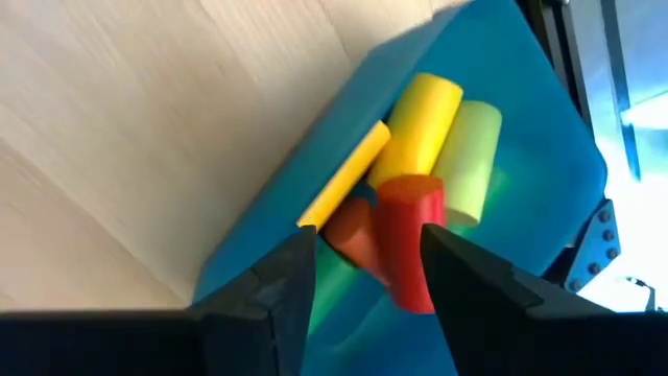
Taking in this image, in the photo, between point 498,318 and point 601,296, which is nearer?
point 498,318

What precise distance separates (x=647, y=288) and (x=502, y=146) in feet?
1.013

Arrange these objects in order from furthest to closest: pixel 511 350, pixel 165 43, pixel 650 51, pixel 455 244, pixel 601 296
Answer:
pixel 601 296 > pixel 650 51 > pixel 165 43 > pixel 455 244 > pixel 511 350

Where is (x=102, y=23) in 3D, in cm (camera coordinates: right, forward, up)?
(-8.9, 13.0, 6.4)

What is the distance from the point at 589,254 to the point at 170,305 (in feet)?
0.966

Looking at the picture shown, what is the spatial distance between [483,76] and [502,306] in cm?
12.2

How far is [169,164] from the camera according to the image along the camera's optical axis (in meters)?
0.154

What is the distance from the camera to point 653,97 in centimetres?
25.8

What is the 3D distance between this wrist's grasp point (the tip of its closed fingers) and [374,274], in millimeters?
72

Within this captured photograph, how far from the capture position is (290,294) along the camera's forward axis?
0.073 m

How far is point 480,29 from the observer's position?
0.407 ft

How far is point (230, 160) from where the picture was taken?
0.534 feet

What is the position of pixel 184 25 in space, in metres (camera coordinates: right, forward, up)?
(-0.062, 0.140, 0.068)

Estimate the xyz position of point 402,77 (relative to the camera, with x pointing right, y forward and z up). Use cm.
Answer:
(2.3, 11.2, 3.7)

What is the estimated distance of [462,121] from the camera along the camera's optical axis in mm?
173

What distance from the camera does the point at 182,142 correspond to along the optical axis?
0.501 feet

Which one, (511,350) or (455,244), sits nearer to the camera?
(511,350)

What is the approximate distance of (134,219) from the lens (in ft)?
0.510

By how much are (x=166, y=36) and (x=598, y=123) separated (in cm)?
27.7

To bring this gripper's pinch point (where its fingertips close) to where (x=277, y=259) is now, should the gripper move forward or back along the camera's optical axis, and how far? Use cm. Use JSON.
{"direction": "back", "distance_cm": 2.9}

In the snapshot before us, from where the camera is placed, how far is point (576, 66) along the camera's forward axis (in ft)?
0.658

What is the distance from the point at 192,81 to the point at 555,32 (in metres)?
0.195

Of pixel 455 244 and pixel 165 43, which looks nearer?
pixel 455 244

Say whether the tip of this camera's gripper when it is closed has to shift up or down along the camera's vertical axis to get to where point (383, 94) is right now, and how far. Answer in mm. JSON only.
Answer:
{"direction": "up", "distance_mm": 51}

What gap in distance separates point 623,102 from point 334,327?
26.3 centimetres

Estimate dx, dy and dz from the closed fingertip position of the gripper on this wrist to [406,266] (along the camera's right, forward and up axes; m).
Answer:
(0.024, 0.049, -0.018)

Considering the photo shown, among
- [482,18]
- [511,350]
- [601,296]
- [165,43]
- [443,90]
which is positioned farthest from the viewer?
[601,296]
